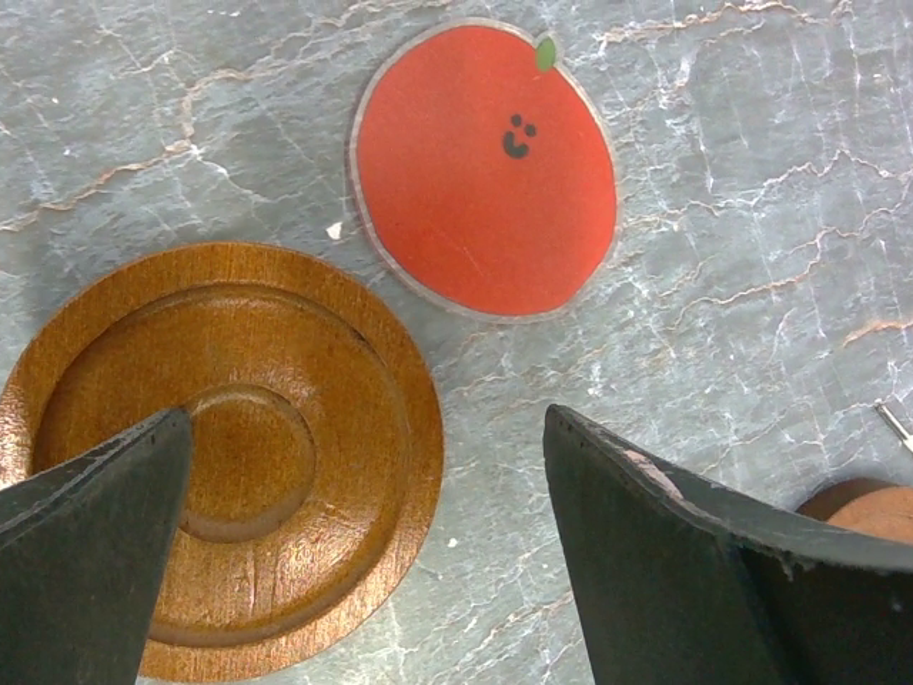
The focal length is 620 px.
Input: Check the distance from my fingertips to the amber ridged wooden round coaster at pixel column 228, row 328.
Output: approx. 3.9 cm
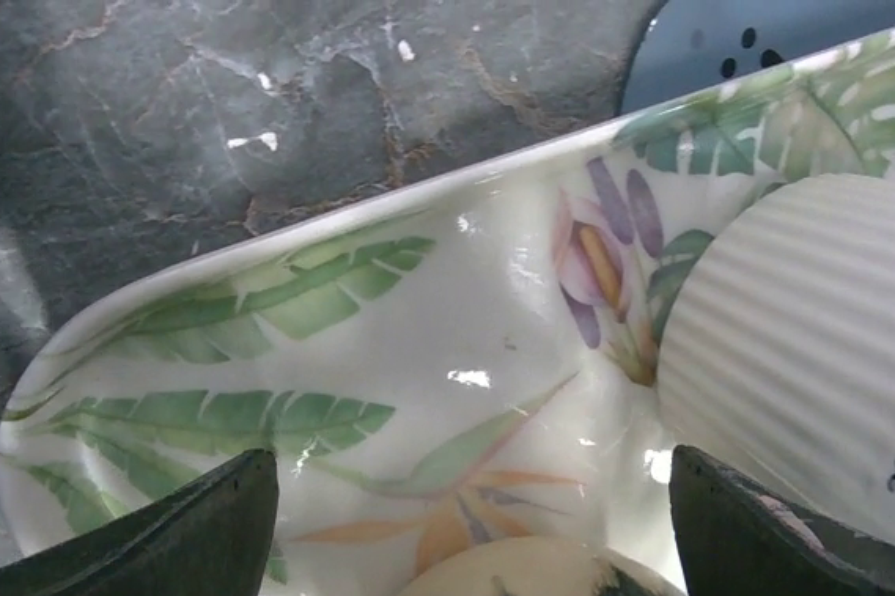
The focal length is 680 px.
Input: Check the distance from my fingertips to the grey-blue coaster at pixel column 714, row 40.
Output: approx. 10.9 cm
